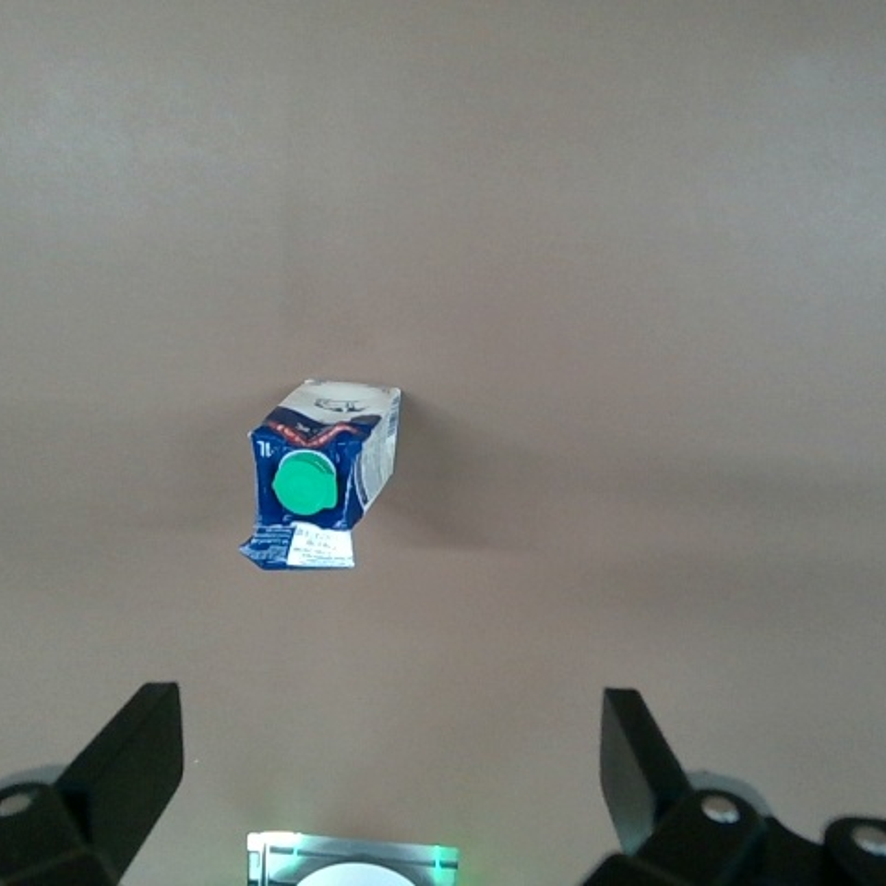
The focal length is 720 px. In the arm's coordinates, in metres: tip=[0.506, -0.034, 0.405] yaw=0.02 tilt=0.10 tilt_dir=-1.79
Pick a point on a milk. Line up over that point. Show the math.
Milk: pixel (322, 477)
Where the gripper would land: (438, 413)
Gap right in the picture: about -0.056 m
Gap up in the picture: about 0.000 m
Picture right, in the arm's axes = (cos(yaw), sin(yaw)) = (cos(0.02), sin(0.02)) = (1.000, 0.020)
Picture up, in the arm's axes = (-sin(yaw), cos(yaw)) = (-0.020, 1.000)
Move = gap right * picture right + gap up * picture up = -0.056 * (1.000, 0.020) + 0.000 * (-0.020, 1.000) = (-0.056, -0.001) m
New position = tip + move = (0.506, -0.034) + (-0.056, -0.001) = (0.450, -0.035) m
Distance to move = sqrt((-0.056)^2 + (-0.001)^2) = 0.056 m
Lined up before the move (within 0.02 m)? 0.056 >= 0.02, so no
